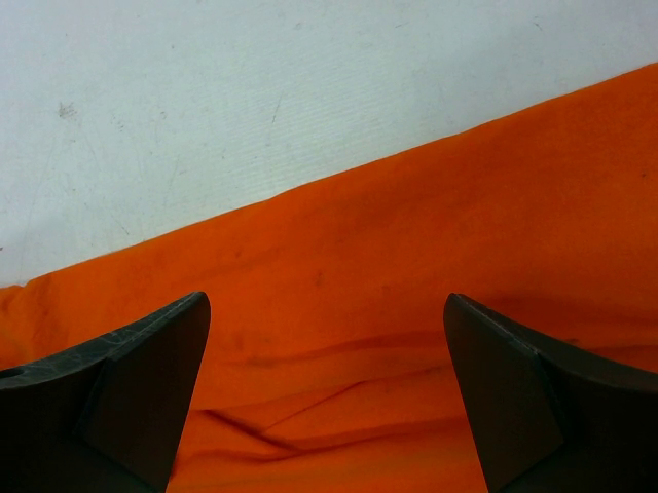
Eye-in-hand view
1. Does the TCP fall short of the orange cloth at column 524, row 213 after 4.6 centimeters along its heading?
Yes.
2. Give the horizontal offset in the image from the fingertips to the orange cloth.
11.1 centimeters right.
